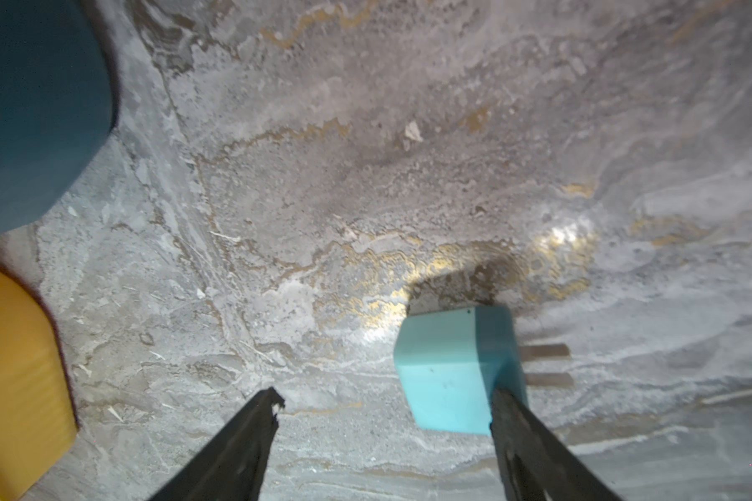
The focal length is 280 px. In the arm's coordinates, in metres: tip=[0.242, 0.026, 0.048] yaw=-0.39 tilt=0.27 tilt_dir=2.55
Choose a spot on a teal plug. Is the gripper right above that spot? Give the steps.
Teal plug: pixel (448, 368)
Going straight down, the gripper lands at: (400, 373)
Error right in the picture ~ 0.018 m
Error up in the picture ~ 0.007 m
Picture right, in the arm's axes = (cos(yaw), sin(yaw)) = (cos(-0.39), sin(-0.39)) = (0.925, -0.380)
Picture up, in the arm's axes = (-sin(yaw), cos(yaw)) = (0.380, 0.925)
Move = error right * picture right + error up * picture up = 0.018 * (0.925, -0.380) + 0.007 * (0.380, 0.925) = (0.019, 0.000) m
New position = tip + move = (0.242, 0.026) + (0.019, 0.000) = (0.261, 0.026) m
Length of the move = sqrt(0.019**2 + 0.000**2) = 0.019 m
Lined up (within 0.02 m)? 0.019 < 0.02, so yes
